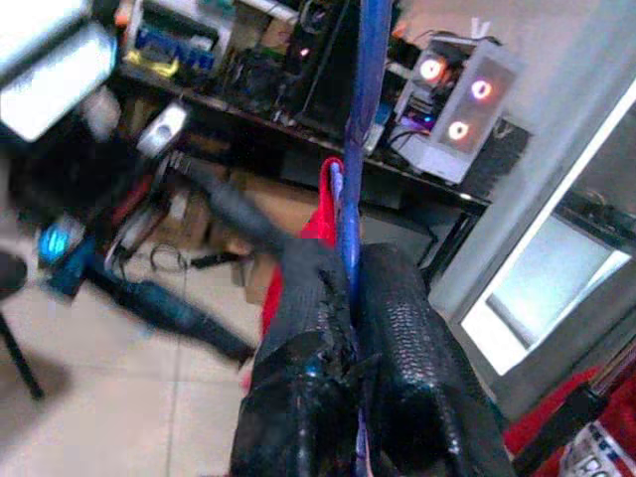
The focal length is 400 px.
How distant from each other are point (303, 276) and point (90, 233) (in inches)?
4.67

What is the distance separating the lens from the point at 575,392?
0.451m

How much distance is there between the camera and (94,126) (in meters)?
0.152

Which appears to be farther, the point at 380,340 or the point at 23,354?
the point at 23,354

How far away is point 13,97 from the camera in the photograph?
10.3 centimetres

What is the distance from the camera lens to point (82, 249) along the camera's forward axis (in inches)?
6.30

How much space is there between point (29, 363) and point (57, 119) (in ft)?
3.475

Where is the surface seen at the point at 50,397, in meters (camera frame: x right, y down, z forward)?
(-0.602, 0.365, 0.881)

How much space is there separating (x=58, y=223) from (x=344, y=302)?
0.419 feet

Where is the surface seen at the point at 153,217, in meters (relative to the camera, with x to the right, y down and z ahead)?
(-0.079, -0.007, 0.189)

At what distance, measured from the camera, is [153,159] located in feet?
0.529

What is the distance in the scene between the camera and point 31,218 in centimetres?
15.0

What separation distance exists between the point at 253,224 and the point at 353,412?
0.413 ft

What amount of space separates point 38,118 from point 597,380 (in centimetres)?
53.7

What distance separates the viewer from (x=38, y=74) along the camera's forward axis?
0.105 m

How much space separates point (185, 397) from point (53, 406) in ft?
0.912

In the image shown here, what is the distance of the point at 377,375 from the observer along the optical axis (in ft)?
0.204

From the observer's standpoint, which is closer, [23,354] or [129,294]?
[129,294]

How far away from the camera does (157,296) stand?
17.1 cm

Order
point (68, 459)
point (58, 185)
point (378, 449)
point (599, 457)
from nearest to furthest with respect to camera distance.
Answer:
point (378, 449)
point (58, 185)
point (599, 457)
point (68, 459)

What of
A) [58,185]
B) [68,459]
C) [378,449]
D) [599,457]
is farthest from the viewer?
[68,459]

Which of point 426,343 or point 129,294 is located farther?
point 129,294

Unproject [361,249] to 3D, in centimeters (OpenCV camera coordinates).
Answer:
(0.9, 0.4, 8.8)
